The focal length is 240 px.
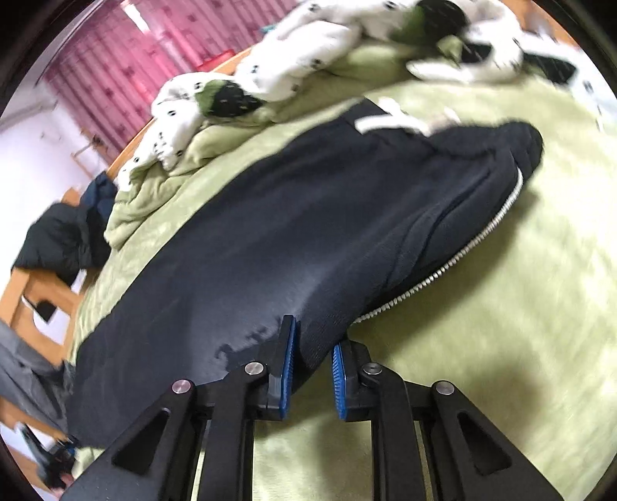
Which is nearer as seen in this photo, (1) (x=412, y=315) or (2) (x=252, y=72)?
(1) (x=412, y=315)

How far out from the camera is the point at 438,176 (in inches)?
6.47

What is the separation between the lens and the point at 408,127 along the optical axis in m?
0.20

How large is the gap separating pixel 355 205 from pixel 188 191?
1.686ft

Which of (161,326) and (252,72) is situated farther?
(252,72)

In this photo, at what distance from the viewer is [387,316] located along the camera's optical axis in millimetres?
153

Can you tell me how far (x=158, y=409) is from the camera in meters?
0.05

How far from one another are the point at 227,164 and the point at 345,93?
1.049 ft

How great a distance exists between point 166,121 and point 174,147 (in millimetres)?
83

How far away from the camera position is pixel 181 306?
227 mm

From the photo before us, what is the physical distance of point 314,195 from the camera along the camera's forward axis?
9.03 inches

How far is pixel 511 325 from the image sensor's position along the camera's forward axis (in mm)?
104

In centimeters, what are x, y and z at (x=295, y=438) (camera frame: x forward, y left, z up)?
(12.7, 1.1, -11.7)

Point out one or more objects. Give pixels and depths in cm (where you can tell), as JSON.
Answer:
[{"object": "pants", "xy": [308, 231], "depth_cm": 19.6}, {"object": "white drawstring", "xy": [385, 121], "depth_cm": 21.9}, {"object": "waistband", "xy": [521, 142]}, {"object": "dark jacket", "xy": [58, 238]}]

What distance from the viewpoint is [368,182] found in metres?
0.20

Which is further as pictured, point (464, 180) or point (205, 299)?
point (205, 299)

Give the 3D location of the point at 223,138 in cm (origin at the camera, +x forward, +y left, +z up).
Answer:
(53.4, 23.6, 32.9)

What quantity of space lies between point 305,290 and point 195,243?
8.64 inches
